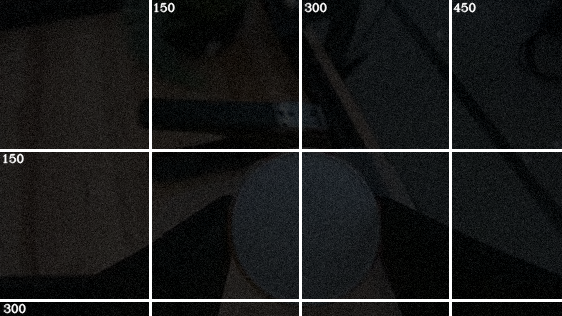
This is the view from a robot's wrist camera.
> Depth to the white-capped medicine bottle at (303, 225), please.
9.5 cm
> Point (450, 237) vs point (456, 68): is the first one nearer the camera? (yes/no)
Yes
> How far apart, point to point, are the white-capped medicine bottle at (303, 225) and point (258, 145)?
14.7 cm
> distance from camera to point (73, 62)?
30.9 cm
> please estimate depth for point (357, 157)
18.8 cm
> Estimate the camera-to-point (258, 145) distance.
23.7 cm
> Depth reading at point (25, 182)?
25.1 cm
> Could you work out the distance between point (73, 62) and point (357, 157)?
29.0 cm
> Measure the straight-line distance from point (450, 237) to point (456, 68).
153.2 cm
